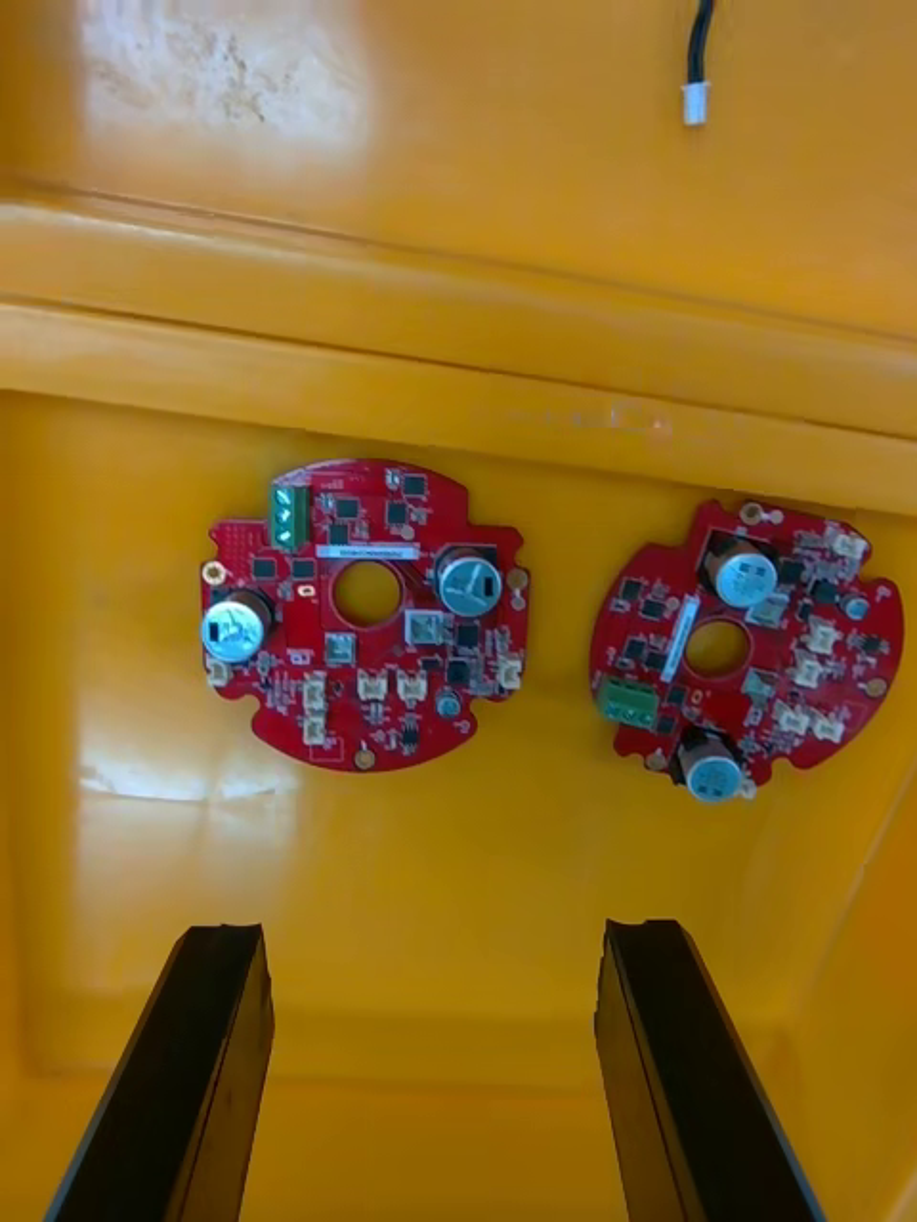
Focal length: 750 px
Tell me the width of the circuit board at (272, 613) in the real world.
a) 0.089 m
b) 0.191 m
a

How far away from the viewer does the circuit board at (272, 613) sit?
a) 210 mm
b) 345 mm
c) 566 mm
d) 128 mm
a

